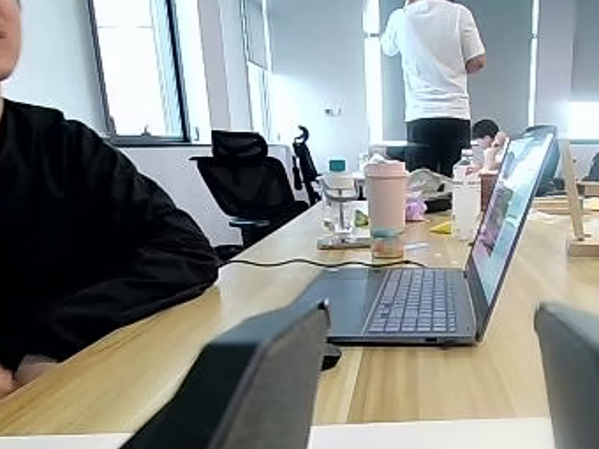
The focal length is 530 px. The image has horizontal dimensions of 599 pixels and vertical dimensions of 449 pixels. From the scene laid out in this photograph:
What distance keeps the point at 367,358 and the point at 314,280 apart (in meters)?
0.275

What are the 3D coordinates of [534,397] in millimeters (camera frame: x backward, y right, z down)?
(-372, 177, 131)

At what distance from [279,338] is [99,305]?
0.583 meters

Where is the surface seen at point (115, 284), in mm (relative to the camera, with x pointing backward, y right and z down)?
(-651, -200, 69)

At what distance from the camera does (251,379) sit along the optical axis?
0.227 feet

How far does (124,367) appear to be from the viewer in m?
0.503

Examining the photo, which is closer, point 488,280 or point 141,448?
point 141,448

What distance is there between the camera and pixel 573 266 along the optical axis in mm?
762

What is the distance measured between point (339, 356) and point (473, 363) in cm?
12.0

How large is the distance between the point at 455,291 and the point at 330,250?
31.4 cm

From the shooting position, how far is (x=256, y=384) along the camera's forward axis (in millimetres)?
70

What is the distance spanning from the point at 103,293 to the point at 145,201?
0.521 feet

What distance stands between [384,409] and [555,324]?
0.322 metres

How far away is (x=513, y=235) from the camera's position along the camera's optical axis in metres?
0.491

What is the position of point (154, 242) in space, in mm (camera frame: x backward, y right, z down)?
(-728, -178, 24)

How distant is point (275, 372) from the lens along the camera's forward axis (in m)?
0.076

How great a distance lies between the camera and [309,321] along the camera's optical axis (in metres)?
0.091

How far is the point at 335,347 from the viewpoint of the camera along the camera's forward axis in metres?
0.491

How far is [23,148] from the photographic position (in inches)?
28.10
